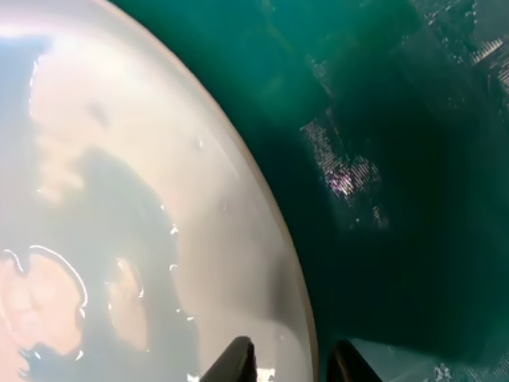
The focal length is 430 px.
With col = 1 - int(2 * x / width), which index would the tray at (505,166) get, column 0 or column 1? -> column 0
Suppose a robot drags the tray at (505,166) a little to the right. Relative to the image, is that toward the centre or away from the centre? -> away from the centre
